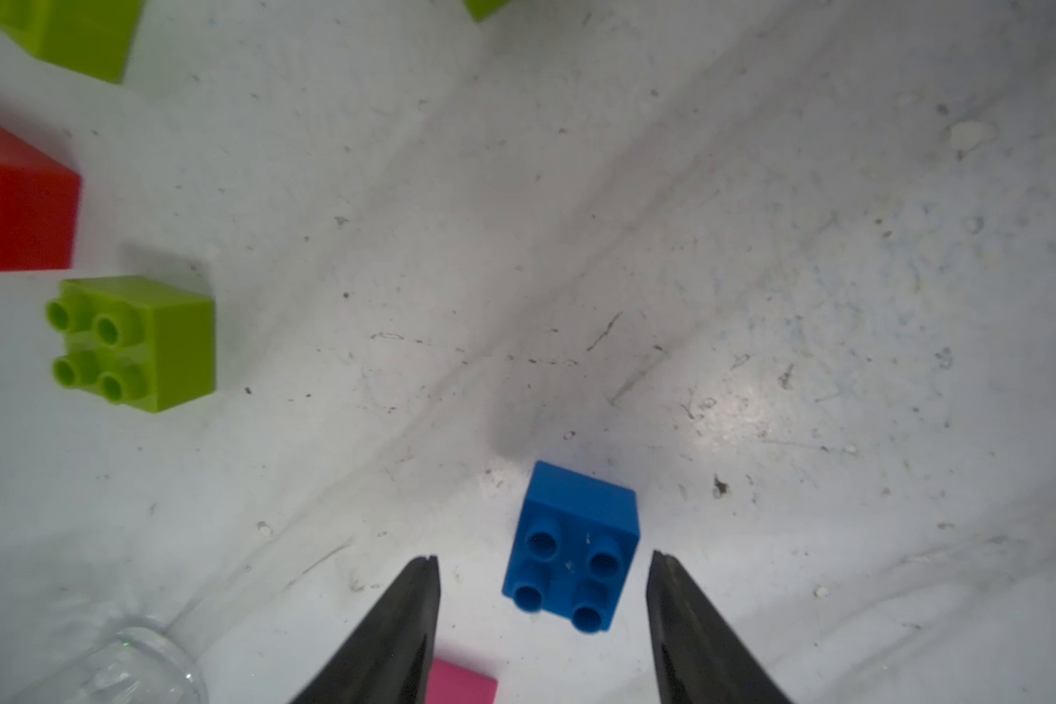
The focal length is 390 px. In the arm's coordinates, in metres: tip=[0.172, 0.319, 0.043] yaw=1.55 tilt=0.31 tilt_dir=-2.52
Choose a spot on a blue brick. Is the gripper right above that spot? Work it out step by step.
Blue brick: at (576, 531)
Spot straight below the gripper: (552, 549)
Offset right in the picture ≈ 0.006 m
Offset up in the picture ≈ 0.004 m
Picture right, in the arm's axes = (cos(yaw), sin(yaw)) = (cos(1.55), sin(1.55)) = (0.021, 1.000)
Picture up, in the arm's axes = (-sin(yaw), cos(yaw)) = (-1.000, 0.021)
Move = offset right × picture right + offset up × picture up = 0.006 × (0.021, 1.000) + 0.004 × (-1.000, 0.021) = (-0.004, 0.006) m
Goal = tip + move = (0.172, 0.319) + (-0.004, 0.006) = (0.168, 0.325) m
Length of the move = √((-0.004)² + 0.006²) = 0.007 m
Lined up (within 0.02 m)? 0.007 < 0.02, so yes
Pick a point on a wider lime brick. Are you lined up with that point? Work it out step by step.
Wider lime brick: at (134, 326)
Spot straight below the gripper: (552, 549)
Offset right in the picture ≈ -0.123 m
Offset up in the picture ≈ 0.051 m
Picture right, in the arm's axes = (cos(yaw), sin(yaw)) = (cos(1.55), sin(1.55)) = (0.021, 1.000)
Picture up, in the arm's axes = (-sin(yaw), cos(yaw)) = (-1.000, 0.021)
Move = offset right × picture right + offset up × picture up = -0.123 × (0.021, 1.000) + 0.051 × (-1.000, 0.021) = (-0.054, -0.122) m
Goal = tip + move = (0.172, 0.319) + (-0.054, -0.122) = (0.118, 0.197) m
Length of the move = √((-0.054)² + (-0.122)²) = 0.133 m
Lined up (within 0.02 m)? 0.133 ≥ 0.02, so no
